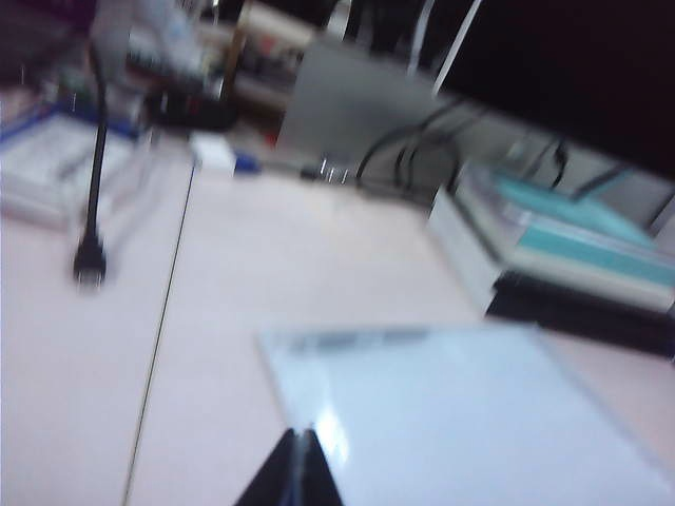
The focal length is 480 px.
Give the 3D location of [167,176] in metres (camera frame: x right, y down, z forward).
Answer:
(-0.189, -0.082, 0.505)

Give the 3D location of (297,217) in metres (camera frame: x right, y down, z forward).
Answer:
(-0.055, -0.042, 0.545)

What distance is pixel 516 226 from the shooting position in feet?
1.747

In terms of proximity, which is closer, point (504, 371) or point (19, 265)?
point (19, 265)

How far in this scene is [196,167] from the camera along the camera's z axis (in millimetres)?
550

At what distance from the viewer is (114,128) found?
501 millimetres

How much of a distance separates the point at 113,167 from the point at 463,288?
38.8cm

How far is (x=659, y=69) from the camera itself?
49.6 cm

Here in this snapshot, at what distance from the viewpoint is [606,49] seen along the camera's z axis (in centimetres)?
47.5

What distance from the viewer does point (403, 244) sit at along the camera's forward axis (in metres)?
0.597

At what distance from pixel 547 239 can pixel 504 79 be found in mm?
178

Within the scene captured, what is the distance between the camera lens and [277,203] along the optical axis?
55.4 cm

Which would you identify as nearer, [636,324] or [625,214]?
[636,324]

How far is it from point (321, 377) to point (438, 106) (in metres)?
0.447

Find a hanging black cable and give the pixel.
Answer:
(93,190)

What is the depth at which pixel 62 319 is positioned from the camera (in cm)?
30.6

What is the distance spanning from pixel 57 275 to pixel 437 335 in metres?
0.317

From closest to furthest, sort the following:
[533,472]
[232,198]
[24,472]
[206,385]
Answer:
[24,472]
[206,385]
[533,472]
[232,198]
